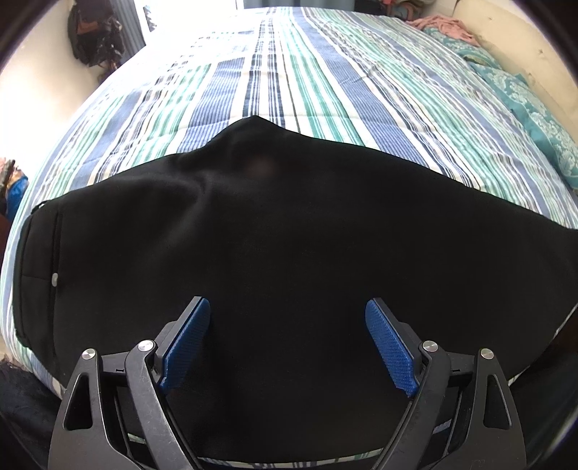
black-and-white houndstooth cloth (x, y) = Not in view.
